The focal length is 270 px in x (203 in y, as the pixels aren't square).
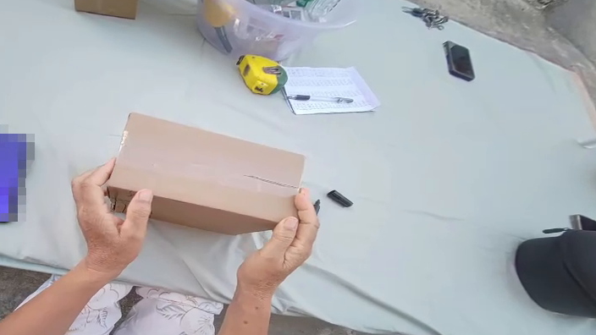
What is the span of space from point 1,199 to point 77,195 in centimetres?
16.8

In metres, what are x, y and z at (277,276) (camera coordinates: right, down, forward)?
(-0.012, 0.145, 0.281)

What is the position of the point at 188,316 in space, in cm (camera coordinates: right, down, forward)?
(-12.7, 26.8, 31.6)

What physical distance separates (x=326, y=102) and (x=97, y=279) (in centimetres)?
62.6

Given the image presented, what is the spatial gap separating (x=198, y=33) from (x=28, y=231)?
0.592 m

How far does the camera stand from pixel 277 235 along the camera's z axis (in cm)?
29.0

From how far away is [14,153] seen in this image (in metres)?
0.258

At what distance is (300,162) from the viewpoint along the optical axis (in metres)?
0.355

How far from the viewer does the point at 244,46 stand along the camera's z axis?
624 millimetres

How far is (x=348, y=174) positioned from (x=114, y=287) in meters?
0.504

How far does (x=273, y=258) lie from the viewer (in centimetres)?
27.9

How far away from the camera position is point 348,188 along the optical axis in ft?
1.989

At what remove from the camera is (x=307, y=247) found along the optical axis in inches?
11.91

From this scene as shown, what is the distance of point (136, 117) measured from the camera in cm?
26.1

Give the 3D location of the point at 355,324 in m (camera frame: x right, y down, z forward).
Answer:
(0.099, 0.327, 0.460)

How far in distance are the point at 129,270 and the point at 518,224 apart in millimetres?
901

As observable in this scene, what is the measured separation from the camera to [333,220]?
1.808 ft

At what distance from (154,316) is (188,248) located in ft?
0.487
